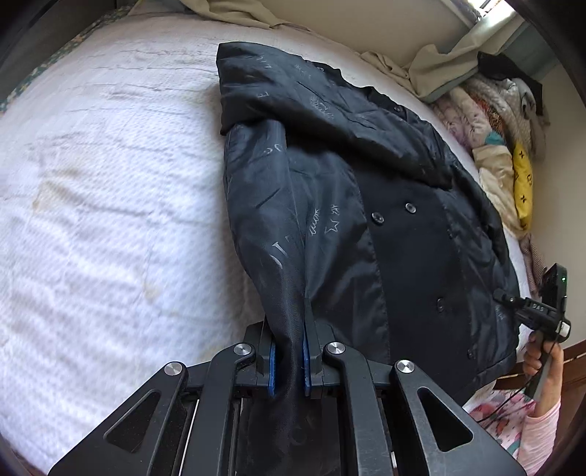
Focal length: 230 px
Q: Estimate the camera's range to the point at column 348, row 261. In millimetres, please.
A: ~175 millimetres.
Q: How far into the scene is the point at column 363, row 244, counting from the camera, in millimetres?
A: ~191 millimetres.
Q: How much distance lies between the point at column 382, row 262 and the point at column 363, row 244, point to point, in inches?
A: ~1.0 inches.
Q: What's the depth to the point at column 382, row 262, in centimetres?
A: ~19.3 centimetres.
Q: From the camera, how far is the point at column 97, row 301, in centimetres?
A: ~11.4 centimetres.
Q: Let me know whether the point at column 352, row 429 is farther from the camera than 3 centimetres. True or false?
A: True.
